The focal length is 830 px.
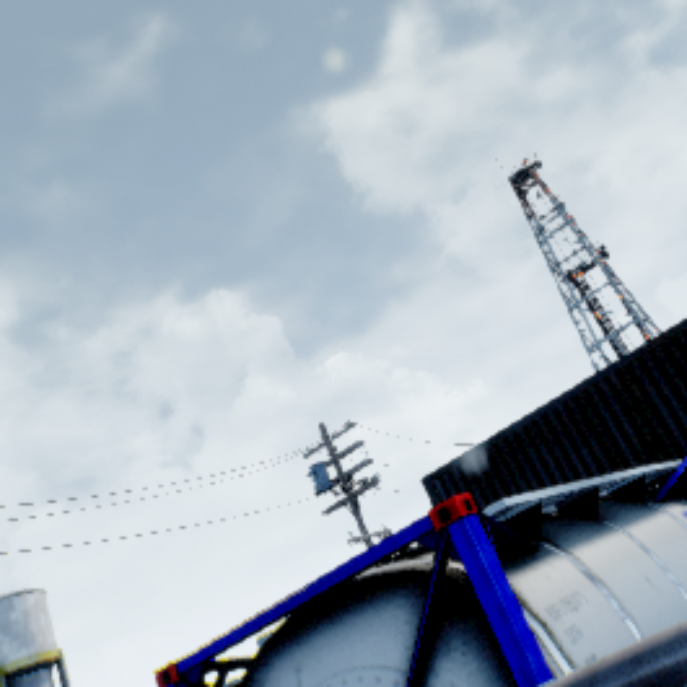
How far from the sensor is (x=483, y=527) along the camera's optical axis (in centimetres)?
577

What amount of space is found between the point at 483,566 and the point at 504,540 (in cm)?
116

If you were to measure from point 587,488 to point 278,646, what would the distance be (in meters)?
3.47

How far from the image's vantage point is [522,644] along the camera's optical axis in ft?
16.7

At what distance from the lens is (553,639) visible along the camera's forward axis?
220 inches

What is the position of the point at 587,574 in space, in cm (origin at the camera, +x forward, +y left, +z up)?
(671, -195, -178)

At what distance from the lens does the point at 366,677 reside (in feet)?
19.0

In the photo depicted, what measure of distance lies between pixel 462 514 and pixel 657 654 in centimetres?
431

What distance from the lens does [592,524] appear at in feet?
26.0

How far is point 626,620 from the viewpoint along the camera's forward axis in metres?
6.50

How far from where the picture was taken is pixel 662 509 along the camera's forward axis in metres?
9.44

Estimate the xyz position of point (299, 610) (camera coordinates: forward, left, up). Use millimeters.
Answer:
(6386, 284, -1902)

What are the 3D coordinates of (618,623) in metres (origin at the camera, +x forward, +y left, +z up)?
(6.38, -2.07, -2.05)

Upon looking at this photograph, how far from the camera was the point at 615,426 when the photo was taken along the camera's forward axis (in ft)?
62.7

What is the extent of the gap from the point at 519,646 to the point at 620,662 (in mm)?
4243

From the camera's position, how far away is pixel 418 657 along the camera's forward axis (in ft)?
18.1
